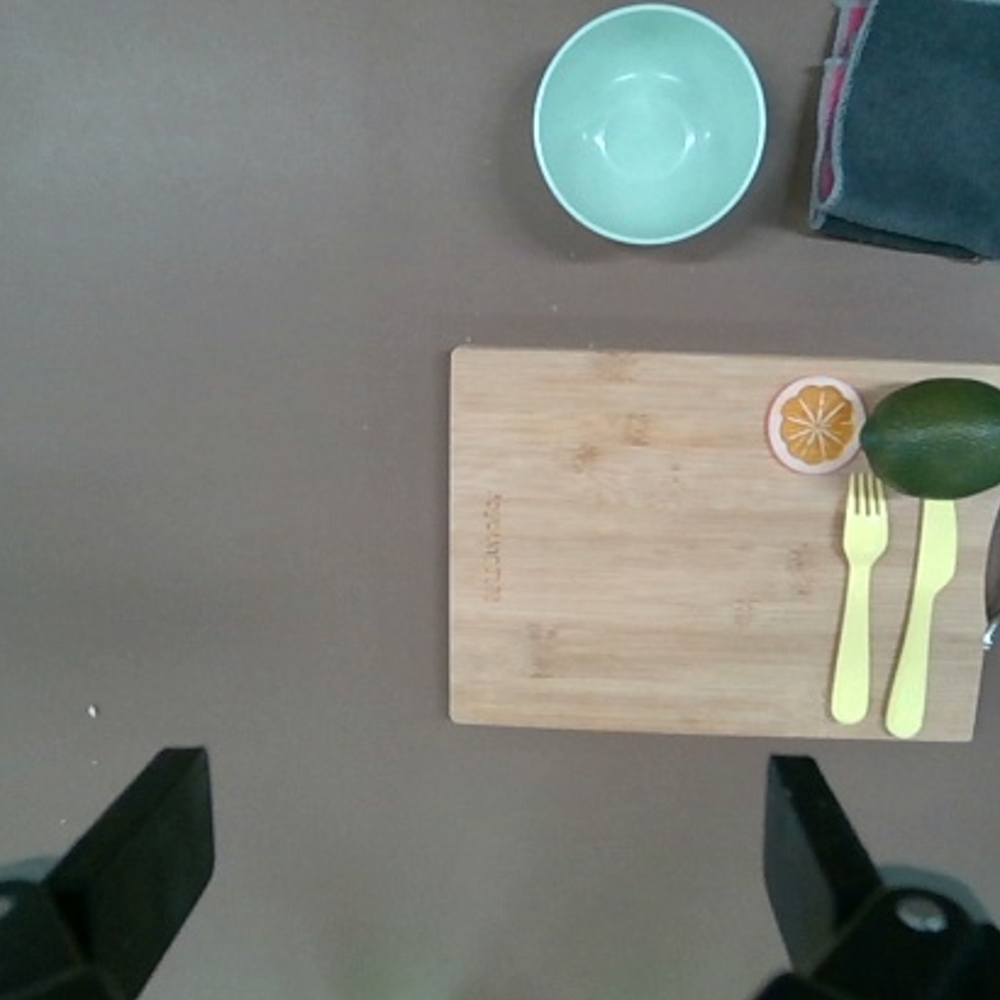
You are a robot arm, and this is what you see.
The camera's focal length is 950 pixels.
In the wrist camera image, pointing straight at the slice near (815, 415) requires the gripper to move up.
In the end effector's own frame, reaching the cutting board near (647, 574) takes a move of 2.7 inches right, 2.8 inches down and 15.8 inches forward.
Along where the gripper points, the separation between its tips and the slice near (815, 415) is 15.1 inches.
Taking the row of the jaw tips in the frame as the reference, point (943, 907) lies below it.
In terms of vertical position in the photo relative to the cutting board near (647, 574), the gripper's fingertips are further down.
